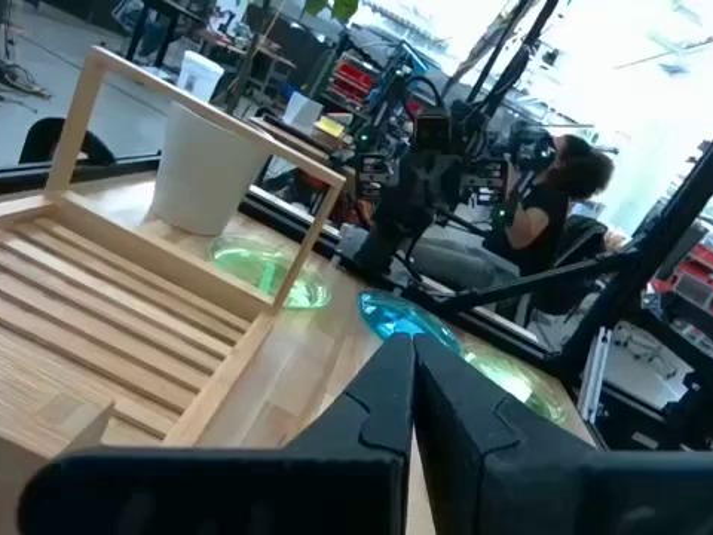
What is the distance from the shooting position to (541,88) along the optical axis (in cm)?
487.3

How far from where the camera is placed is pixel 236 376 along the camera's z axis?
376 millimetres

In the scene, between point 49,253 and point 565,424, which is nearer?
point 49,253

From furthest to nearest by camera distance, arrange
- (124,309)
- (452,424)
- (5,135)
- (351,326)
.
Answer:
(5,135)
(351,326)
(124,309)
(452,424)

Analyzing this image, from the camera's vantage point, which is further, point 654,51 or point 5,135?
point 654,51

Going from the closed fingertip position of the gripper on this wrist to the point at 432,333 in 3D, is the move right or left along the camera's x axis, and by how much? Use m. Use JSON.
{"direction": "right", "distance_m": 0.091}

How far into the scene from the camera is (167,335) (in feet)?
1.314

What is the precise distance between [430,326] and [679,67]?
199.11 inches

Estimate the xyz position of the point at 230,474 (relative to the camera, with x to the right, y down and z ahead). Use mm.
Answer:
(-9, 15, 35)

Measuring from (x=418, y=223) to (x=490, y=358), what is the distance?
0.765ft

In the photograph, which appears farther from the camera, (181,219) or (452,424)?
(181,219)

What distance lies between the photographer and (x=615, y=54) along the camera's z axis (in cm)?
457.3

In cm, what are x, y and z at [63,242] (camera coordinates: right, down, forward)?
(-27.0, -2.2, 44.9)

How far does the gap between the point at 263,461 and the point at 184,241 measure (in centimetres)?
58.0

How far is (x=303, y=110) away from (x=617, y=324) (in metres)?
1.660

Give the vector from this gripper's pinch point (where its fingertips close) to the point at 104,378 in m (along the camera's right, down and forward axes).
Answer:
(-0.182, 0.054, 0.217)

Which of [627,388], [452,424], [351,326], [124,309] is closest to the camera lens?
[452,424]

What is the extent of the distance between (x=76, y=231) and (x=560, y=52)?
5329 mm

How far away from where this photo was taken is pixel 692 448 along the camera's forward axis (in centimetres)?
80.6

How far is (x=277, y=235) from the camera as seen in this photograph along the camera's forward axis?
75.3cm

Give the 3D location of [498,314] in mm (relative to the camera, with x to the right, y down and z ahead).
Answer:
(258, 85, 865)

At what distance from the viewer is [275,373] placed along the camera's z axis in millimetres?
428

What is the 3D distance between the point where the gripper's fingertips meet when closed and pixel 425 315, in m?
0.626

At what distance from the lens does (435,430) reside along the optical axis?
3.15 inches

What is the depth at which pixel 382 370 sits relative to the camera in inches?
3.28

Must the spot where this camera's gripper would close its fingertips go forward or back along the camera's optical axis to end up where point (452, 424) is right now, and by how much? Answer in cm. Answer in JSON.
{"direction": "back", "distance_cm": 3.9}

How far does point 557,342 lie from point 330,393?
53.6 cm
